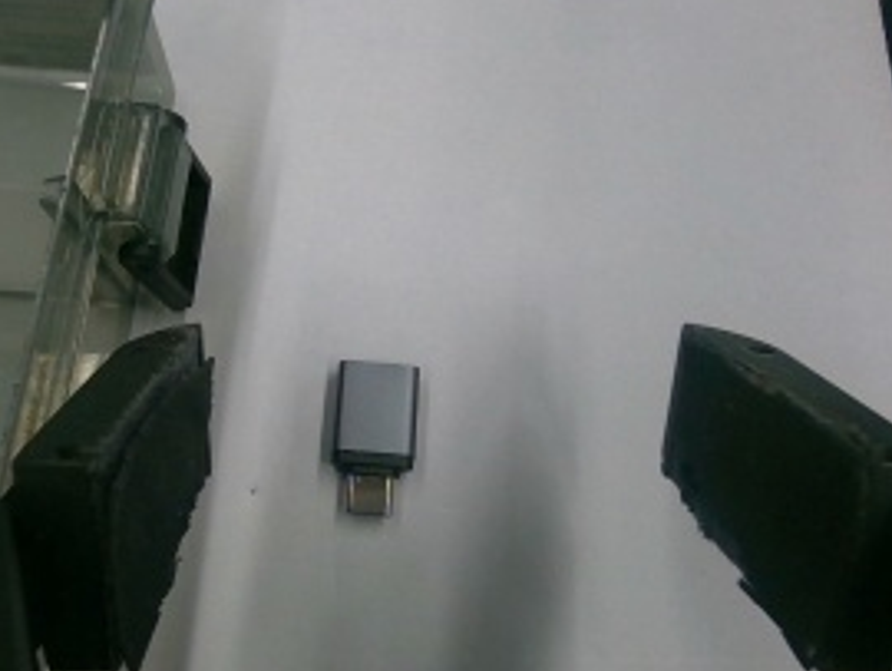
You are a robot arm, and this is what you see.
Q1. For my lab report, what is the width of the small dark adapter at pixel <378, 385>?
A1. 1.4 cm

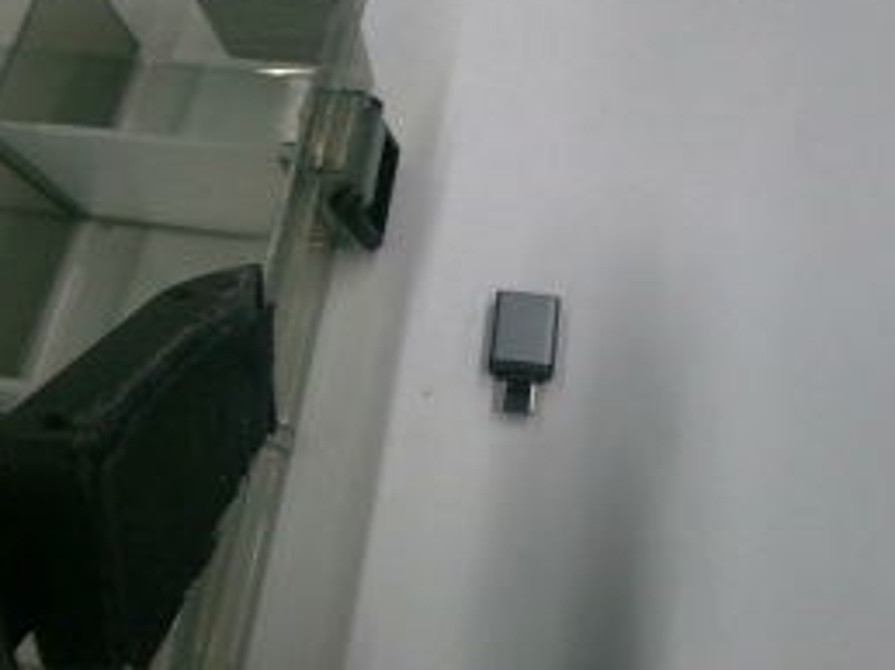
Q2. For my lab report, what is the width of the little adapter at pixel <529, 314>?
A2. 1.4 cm

